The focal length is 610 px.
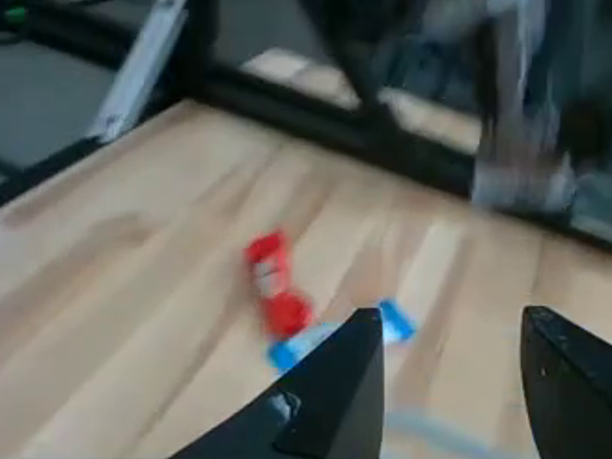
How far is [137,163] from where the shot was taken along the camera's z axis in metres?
0.53

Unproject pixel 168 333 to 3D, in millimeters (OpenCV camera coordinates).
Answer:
(-80, 63, 385)

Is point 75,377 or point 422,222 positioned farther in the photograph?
point 422,222

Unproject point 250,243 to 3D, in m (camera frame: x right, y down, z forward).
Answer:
(-0.037, 0.010, 0.449)

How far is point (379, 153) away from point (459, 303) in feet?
0.62

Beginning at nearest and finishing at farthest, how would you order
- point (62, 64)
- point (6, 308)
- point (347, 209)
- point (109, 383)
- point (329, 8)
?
1. point (329, 8)
2. point (109, 383)
3. point (6, 308)
4. point (347, 209)
5. point (62, 64)

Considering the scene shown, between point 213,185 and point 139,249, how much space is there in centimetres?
9.8

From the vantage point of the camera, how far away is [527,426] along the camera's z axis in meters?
0.36

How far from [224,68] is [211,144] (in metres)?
0.10

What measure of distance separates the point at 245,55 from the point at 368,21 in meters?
0.41

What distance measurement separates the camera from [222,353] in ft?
1.23

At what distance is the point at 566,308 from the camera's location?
1.489 ft

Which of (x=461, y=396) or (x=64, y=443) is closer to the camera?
(x=64, y=443)

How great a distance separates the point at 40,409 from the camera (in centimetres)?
33.2

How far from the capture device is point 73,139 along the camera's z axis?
56.0 cm

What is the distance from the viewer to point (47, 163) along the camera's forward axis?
1.670ft

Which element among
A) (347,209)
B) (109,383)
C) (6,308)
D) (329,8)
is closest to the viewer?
(329,8)

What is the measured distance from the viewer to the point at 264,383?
1.190 feet

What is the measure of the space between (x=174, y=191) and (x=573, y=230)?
349 mm

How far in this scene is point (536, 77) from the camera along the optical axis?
14.8 cm

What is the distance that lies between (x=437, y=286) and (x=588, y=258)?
16.5 centimetres

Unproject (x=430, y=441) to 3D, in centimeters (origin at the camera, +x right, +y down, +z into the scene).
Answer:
(5.4, 9.3, 25.8)

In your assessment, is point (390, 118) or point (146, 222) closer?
point (146, 222)
